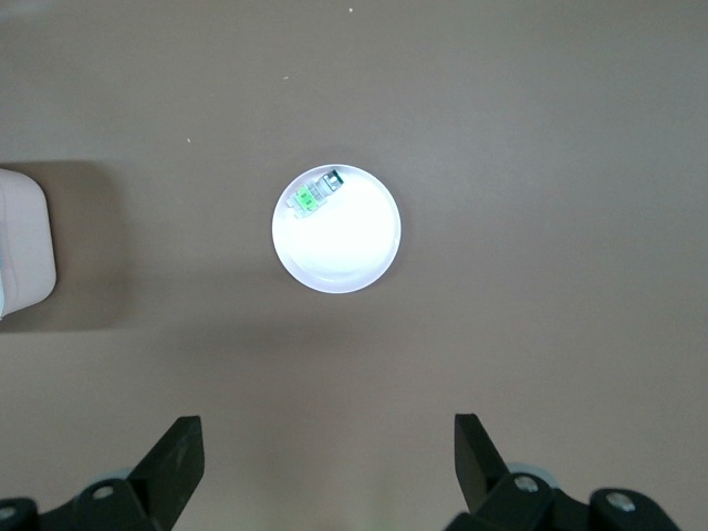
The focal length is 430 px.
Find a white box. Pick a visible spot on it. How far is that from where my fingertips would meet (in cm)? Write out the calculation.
Where the fingertips would meet: pixel (328, 423), depth ~ 16.4 cm
White box: pixel (28, 271), depth ~ 57.2 cm
Ahead = object depth - fingertip depth = 57.2 - 16.4 = 40.8 cm
Right of the fingertips ~ -43.3 cm
Down from the fingertips ~ -5.4 cm
Total distance = sqrt(ahead**2 + right**2 + down**2) = sqrt(40.8**2 + (-43.3)**2 + (-5.4)**2) = 59.7 cm
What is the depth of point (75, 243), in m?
0.64
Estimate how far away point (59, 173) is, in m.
0.63
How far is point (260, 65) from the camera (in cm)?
60.0
